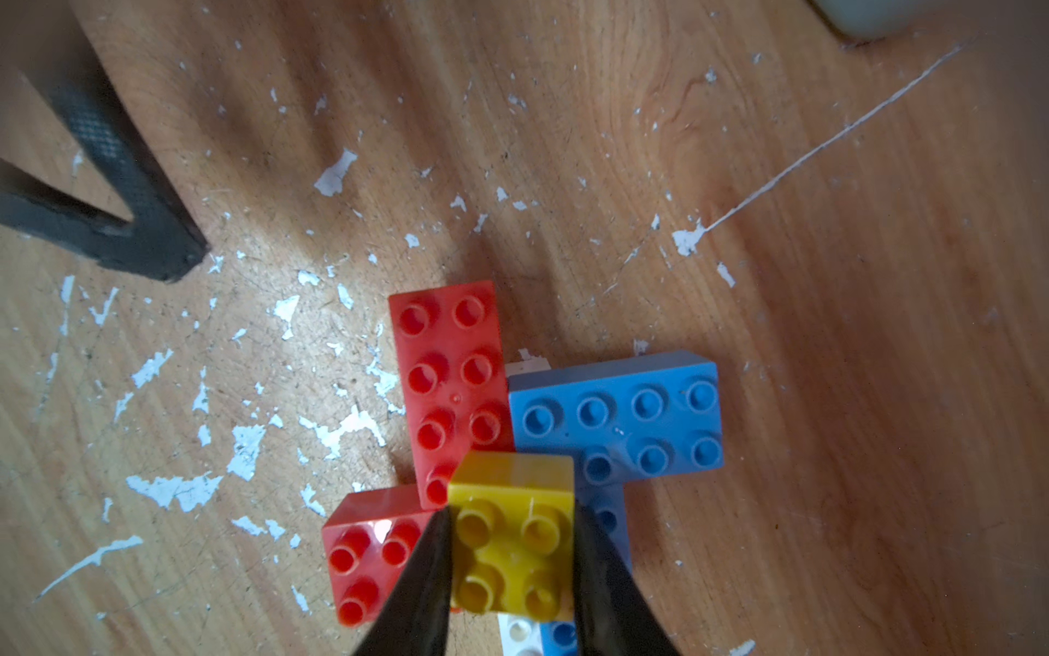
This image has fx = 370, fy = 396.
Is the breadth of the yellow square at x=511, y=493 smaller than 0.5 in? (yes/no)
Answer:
No
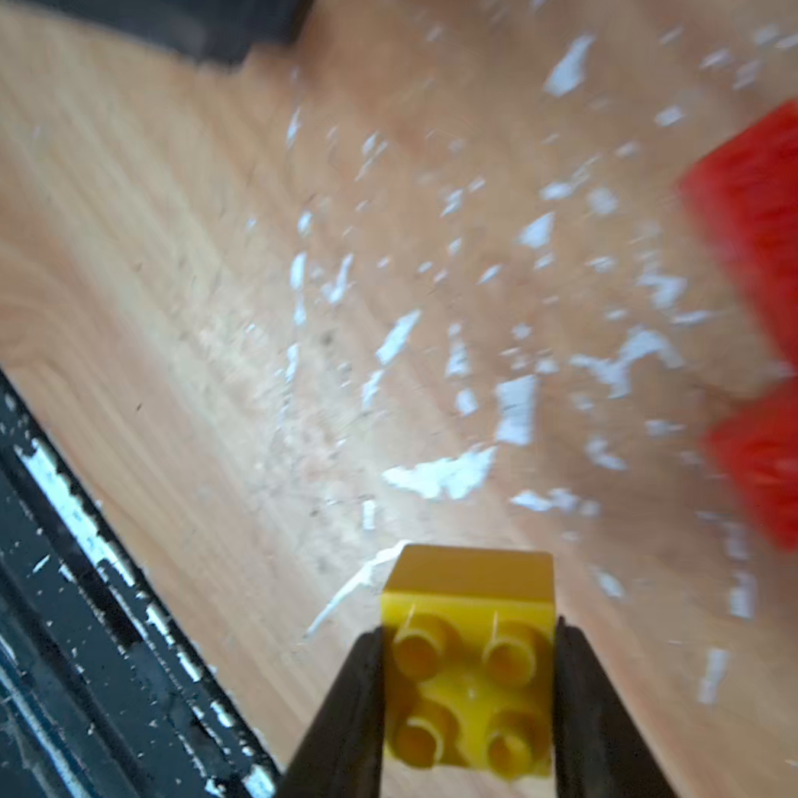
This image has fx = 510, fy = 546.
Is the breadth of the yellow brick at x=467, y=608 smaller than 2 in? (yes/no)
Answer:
Yes
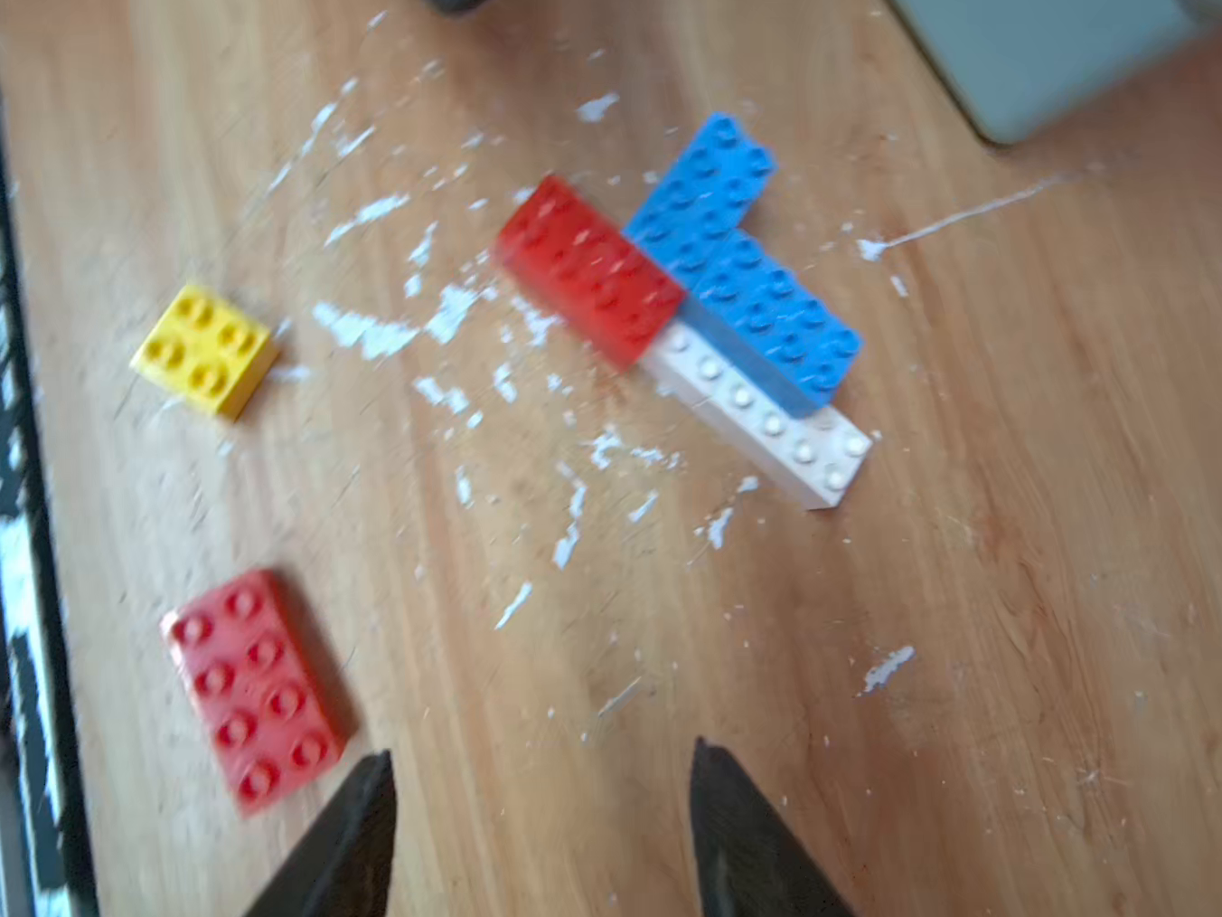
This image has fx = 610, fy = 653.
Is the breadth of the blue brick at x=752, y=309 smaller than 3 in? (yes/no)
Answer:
Yes
